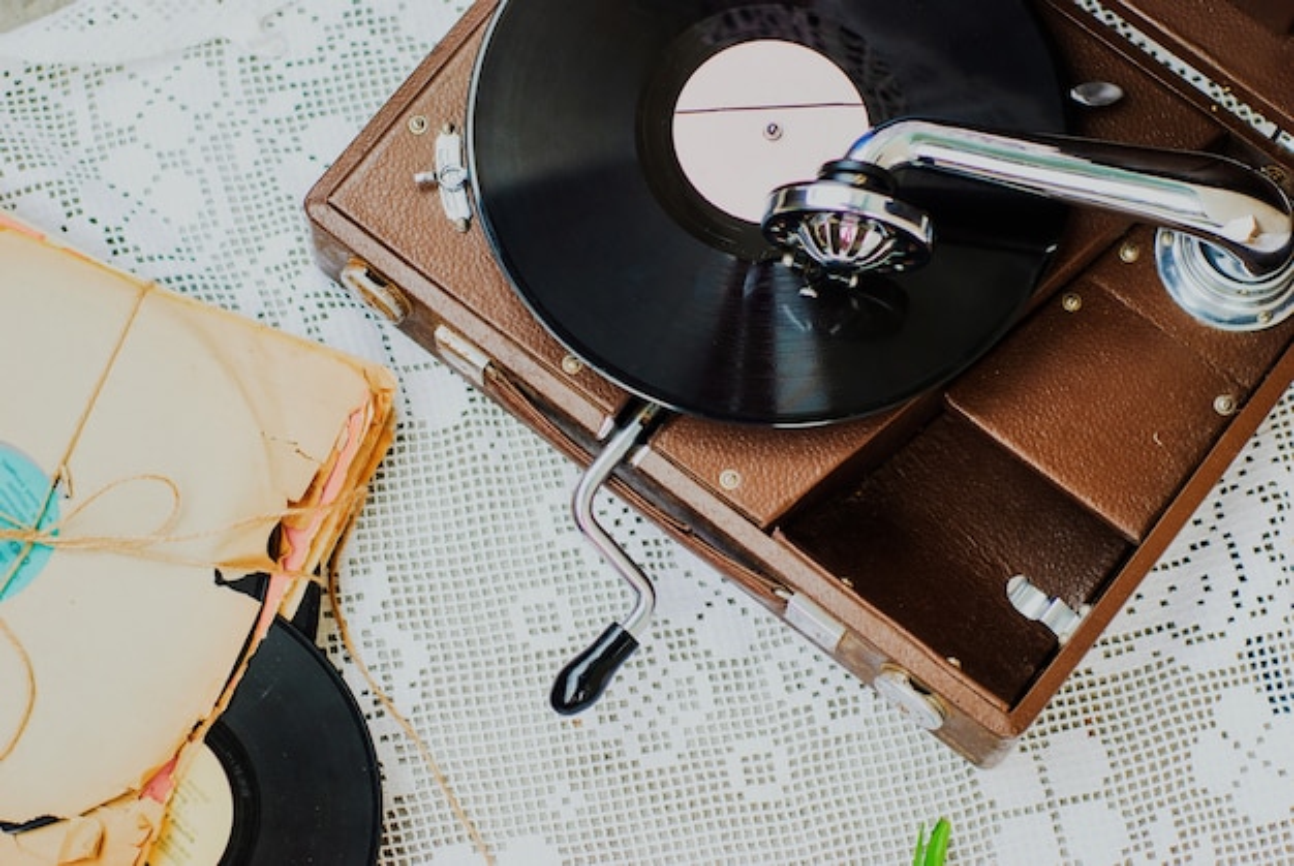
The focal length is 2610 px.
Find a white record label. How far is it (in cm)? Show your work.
Pixel: (763, 122)
Opposite edges: (681, 166), (848, 77)
Apparent size = sqrt((848 - 681)^2 + (166 - 77)^2) = 189 px
Physical size: about 8.4 cm
Distance from the camera = focal length * physical size / apparent size = 2610 * 8.4 / 189 = 116.0 cm
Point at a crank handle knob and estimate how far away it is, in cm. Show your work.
Pixel: (592, 670)
Opposite edges: (557, 709), (627, 633)
Apparent size = sqrt((627 - 557)^2 + (709 - 633)^2) = 103 px
Physical size: about 4.6 cm
Distance from the camera = focal length * physical size / apparent size = 2610 * 4.6 / 103 = 116.6 cm
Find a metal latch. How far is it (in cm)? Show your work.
Pixel: (449, 178)
Opposite edges: (443, 127), (459, 230)
Apparent size = sqrt((459 - 443)^2 + (230 - 127)^2) = 104 px
Physical size: about 4.6 cm
Distance from the camera = focal length * physical size / apparent size = 2610 * 4.6 / 104 = 115.4 cm
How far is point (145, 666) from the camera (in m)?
1.163
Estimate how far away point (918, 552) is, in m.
1.181
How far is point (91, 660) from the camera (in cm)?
116.1
